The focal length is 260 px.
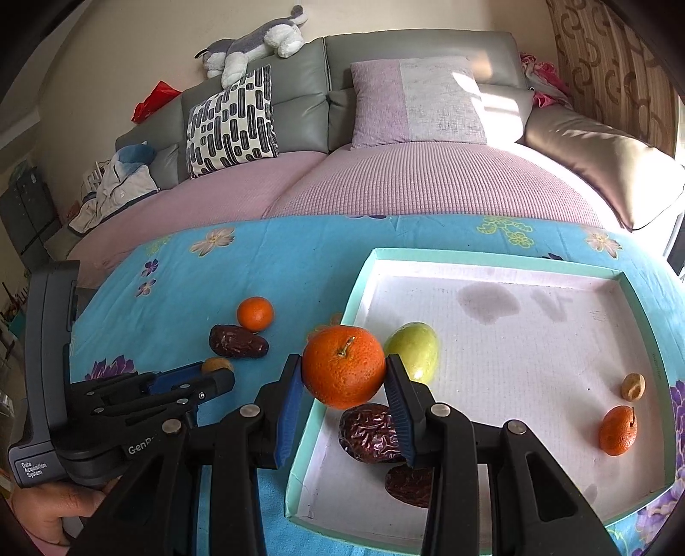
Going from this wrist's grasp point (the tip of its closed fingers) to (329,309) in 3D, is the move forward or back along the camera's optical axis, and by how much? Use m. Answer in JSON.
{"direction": "forward", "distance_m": 0.118}

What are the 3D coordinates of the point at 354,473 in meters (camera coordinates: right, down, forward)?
(0.008, 0.113, 0.137)

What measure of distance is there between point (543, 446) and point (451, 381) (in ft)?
0.393

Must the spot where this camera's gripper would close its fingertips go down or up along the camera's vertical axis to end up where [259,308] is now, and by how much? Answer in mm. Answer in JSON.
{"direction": "up", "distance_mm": 24}

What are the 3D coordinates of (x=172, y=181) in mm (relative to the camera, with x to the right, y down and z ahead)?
(-857, -571, 1045)

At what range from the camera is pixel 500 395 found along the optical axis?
0.151 meters

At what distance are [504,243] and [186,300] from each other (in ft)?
1.310

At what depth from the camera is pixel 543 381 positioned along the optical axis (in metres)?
0.146

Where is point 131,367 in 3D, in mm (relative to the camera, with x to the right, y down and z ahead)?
(-247, 86, 227)

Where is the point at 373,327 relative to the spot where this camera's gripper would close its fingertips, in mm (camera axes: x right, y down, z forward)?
(26, -8, 88)

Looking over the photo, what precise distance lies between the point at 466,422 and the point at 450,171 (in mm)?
471

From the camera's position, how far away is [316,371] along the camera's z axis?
0.349ft

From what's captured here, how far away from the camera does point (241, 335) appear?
8.46 inches

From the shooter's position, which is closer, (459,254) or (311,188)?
(459,254)

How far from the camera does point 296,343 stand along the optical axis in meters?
0.226

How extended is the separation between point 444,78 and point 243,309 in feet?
2.590

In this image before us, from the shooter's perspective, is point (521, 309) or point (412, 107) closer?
point (521, 309)

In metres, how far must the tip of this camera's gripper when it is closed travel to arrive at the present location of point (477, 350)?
0.116

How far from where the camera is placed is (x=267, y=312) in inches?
9.38

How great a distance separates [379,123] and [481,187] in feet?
1.249

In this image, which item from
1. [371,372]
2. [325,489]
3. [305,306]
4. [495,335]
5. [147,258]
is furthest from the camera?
[147,258]

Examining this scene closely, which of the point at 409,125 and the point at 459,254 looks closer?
the point at 459,254

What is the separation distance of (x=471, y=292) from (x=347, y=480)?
18.8 centimetres

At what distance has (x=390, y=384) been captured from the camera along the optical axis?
103mm

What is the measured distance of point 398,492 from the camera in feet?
0.357

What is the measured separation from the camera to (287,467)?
0.147 metres

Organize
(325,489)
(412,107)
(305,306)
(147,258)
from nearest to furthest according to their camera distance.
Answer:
(325,489)
(305,306)
(147,258)
(412,107)
